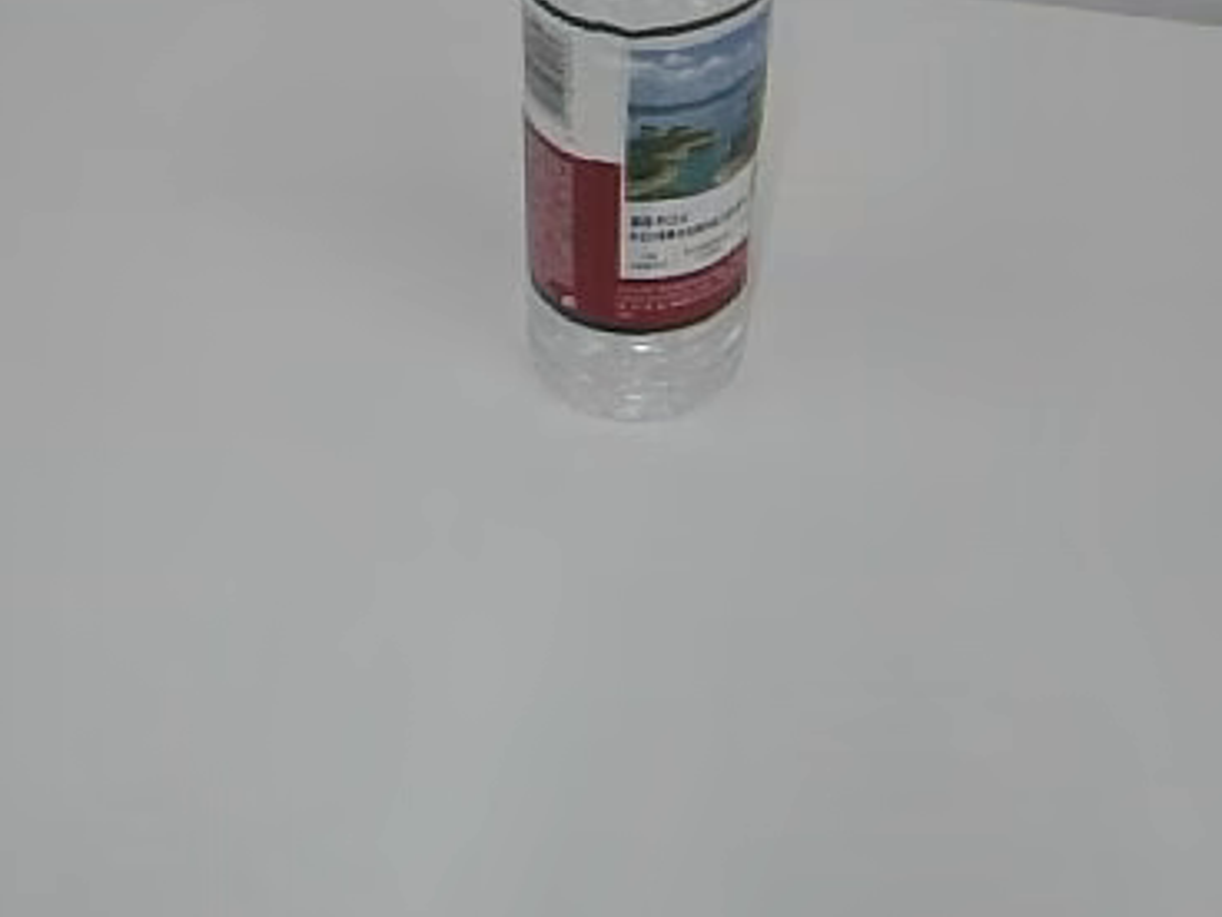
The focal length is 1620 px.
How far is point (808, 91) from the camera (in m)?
0.566
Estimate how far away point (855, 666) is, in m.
0.415
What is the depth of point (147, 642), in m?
0.417
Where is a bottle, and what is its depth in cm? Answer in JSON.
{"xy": [642, 28], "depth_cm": 36.9}
